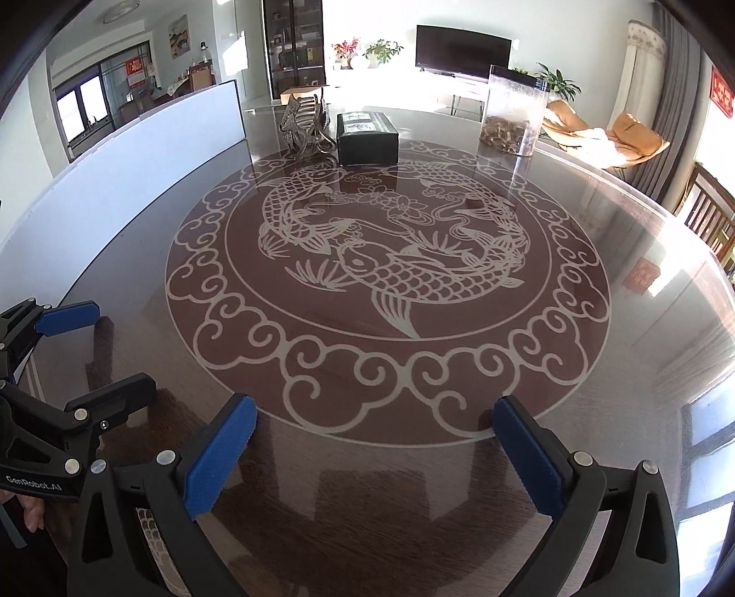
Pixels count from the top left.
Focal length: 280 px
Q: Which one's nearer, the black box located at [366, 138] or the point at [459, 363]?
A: The point at [459, 363]
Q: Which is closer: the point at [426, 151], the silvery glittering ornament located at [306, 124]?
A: The silvery glittering ornament located at [306, 124]
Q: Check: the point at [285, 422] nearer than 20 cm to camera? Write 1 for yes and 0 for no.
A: 1
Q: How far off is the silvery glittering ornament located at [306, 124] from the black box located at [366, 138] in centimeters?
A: 6.8 cm
